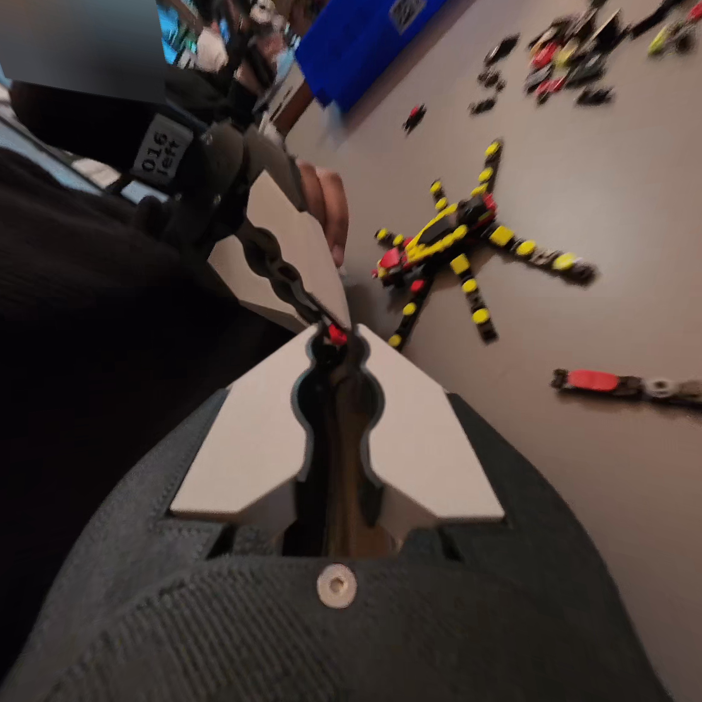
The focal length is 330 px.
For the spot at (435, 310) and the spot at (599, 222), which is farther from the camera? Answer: the spot at (435, 310)
